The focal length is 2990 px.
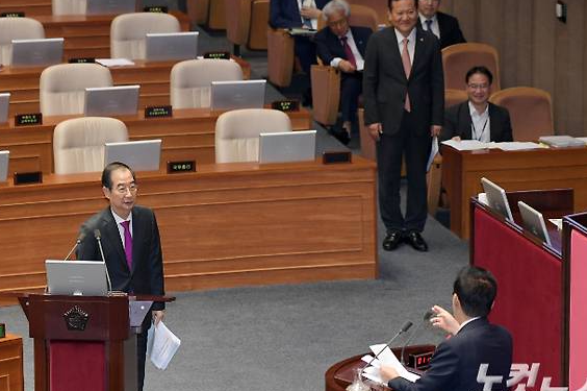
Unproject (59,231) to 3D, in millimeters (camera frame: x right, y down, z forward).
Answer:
(-1273, 198, 16290)

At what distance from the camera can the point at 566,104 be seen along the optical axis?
20934mm

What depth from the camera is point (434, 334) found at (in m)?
15.5

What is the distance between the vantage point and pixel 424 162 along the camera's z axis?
17.8 metres

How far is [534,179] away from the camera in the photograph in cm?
1841

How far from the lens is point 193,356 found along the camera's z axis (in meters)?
14.9

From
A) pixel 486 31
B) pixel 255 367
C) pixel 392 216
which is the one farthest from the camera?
pixel 486 31

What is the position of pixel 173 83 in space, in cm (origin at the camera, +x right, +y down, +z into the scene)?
(-80, -74, 1992)

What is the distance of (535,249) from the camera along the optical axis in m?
12.1

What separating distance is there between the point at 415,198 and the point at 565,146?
1142mm

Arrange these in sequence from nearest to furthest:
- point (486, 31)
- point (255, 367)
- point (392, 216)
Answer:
1. point (255, 367)
2. point (392, 216)
3. point (486, 31)

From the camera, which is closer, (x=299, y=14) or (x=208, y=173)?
(x=208, y=173)

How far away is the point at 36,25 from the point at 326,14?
2125mm

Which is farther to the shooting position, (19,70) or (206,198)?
(19,70)

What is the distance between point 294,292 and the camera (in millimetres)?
16812

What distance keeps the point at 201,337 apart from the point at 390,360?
506 cm

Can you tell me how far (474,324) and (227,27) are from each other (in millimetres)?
16635

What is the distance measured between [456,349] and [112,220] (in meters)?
2.78

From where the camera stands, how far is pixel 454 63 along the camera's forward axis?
2162 centimetres

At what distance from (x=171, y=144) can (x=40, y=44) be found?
73.9 inches

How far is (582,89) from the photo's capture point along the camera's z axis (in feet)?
67.3

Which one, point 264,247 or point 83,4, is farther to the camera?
point 83,4

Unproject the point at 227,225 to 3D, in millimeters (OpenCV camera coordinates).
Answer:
(-372, 170, 16842)
